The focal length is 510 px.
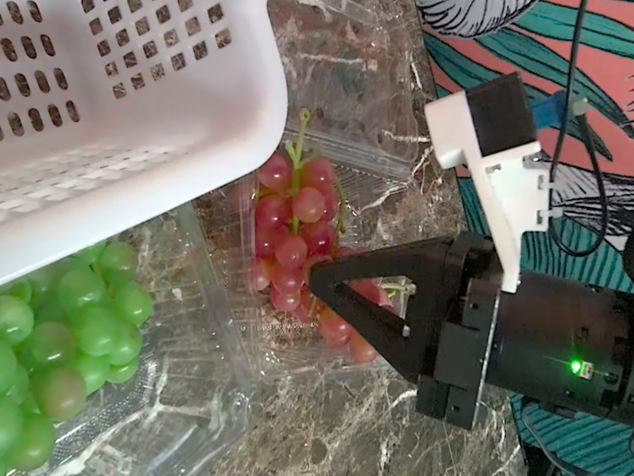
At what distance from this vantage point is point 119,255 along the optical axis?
26.1 centimetres

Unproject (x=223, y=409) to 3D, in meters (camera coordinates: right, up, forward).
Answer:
(-0.058, -0.098, 0.318)

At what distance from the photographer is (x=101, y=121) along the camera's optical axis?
26.8cm

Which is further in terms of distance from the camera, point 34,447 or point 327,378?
point 327,378

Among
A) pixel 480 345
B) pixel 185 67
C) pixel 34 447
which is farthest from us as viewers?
pixel 185 67

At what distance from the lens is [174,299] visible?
0.301 metres

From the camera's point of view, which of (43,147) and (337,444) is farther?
(337,444)

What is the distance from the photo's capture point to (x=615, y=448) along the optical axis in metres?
0.623

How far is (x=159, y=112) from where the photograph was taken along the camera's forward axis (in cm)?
25.2

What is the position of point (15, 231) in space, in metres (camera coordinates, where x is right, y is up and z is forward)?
(-0.087, 0.002, 0.149)

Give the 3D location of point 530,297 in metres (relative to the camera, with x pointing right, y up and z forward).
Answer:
(0.093, -0.024, 0.226)

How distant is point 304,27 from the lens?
16.04 inches

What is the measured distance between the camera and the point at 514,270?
0.742ft

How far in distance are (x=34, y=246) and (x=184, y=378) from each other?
0.554ft

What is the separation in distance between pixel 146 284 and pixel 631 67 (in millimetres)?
488

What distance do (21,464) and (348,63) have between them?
36.3cm

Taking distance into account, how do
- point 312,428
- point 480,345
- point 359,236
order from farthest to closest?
point 359,236, point 312,428, point 480,345

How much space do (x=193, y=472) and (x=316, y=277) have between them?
0.129m

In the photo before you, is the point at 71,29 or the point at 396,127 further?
the point at 396,127

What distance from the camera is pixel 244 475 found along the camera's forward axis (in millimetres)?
324

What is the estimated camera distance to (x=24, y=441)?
7.09 inches

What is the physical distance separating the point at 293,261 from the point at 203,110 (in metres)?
0.094

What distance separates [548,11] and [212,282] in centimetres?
44.7
